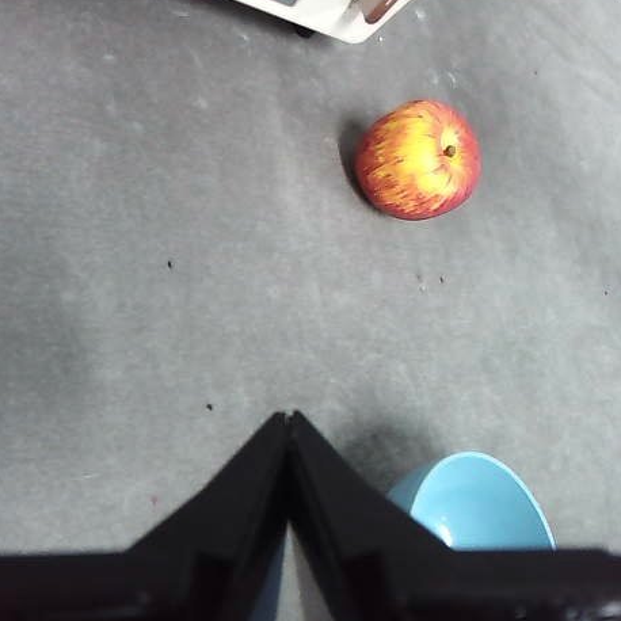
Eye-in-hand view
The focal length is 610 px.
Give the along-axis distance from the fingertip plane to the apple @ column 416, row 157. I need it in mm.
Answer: 275 mm.
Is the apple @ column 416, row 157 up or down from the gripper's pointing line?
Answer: Up.
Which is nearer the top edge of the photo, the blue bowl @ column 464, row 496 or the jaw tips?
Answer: The jaw tips.
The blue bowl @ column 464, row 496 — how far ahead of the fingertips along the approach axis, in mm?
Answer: 170 mm.
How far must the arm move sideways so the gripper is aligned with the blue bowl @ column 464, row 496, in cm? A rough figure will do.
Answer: Right: 10 cm.
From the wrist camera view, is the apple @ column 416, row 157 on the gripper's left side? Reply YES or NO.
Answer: NO.
